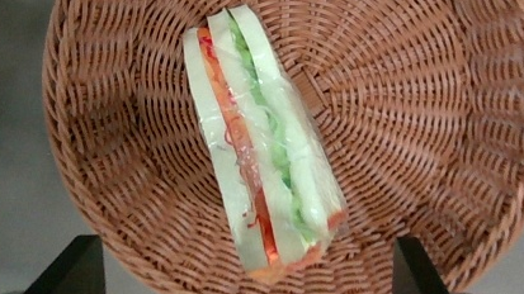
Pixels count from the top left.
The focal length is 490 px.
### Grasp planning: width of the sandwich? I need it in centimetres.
5.3

